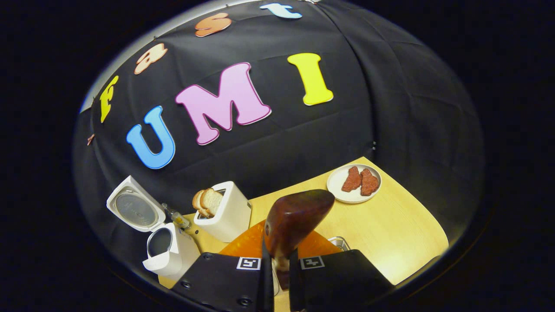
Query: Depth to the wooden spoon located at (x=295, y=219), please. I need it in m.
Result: 0.056
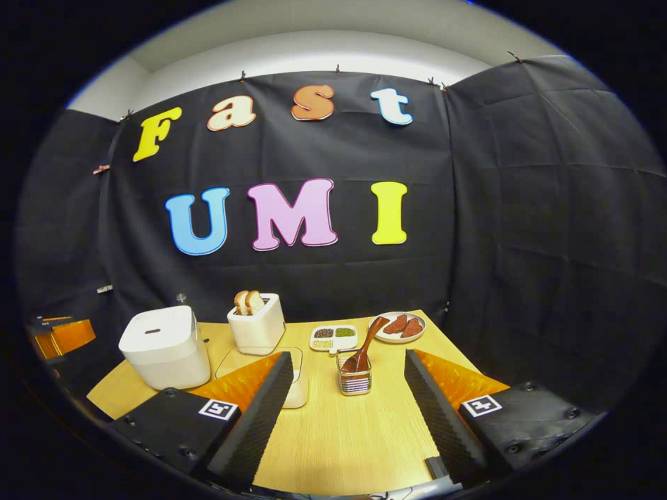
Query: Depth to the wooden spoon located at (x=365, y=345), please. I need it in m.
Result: 0.477
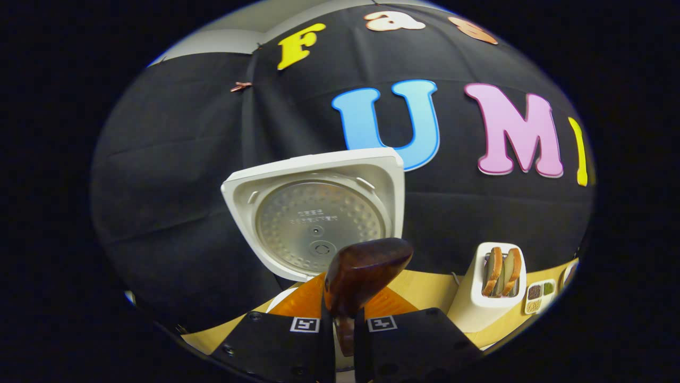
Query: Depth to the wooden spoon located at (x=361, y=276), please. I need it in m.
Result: 0.059
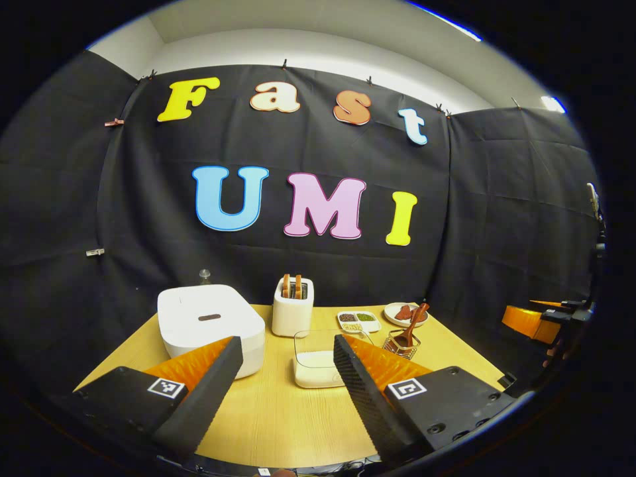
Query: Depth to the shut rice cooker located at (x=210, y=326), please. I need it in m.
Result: 0.344
